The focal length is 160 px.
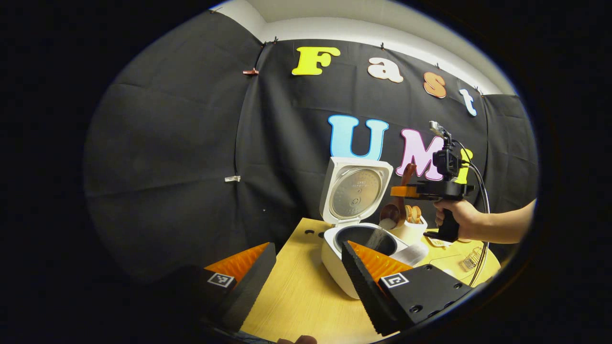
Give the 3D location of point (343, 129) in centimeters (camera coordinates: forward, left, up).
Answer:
(75.1, -19.2, 26.3)

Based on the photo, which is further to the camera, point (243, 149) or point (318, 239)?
point (243, 149)

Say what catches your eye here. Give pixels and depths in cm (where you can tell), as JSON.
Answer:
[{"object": "worktop", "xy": [296, 295]}, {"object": "cooker", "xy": [340, 269], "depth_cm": 32.5}]

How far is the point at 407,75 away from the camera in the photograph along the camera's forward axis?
0.603 metres

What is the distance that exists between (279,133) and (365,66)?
2.335ft

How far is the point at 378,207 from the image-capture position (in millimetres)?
789

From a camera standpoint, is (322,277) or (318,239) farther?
(318,239)

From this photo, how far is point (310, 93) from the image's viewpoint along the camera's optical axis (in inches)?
29.13

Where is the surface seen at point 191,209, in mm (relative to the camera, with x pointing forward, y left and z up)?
(523, 507, -176)

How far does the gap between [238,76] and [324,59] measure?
1.721 feet

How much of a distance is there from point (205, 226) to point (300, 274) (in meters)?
0.519

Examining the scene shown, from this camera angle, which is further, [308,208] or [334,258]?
[308,208]

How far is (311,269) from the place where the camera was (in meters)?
0.429

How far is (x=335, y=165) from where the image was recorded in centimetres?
39.5

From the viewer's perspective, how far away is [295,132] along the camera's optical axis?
785mm

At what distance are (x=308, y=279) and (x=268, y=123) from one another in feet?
2.767

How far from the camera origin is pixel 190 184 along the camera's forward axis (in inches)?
20.35

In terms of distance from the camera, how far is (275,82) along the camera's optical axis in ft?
2.428
